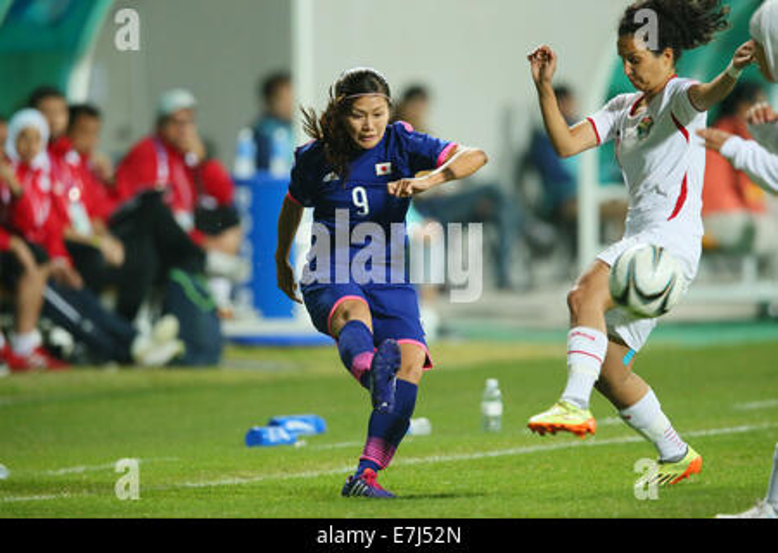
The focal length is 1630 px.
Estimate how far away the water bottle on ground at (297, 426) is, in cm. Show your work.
Endpoints: (268, 424), (327, 424)
Actual span ≈ 36.6 cm
Apparent span = 327 - 268 = 59 px
Depth = focal length * actual span / apparent span = 1630 * 36.6 / 59 = 1011.2 cm
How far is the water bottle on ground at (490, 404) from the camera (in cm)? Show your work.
Endpoints: (492, 378), (492, 431)
Actual span ≈ 33.1 cm
Apparent span = 431 - 378 = 53 px
Depth = focal length * actual span / apparent span = 1630 * 33.1 / 53 = 1018.0 cm
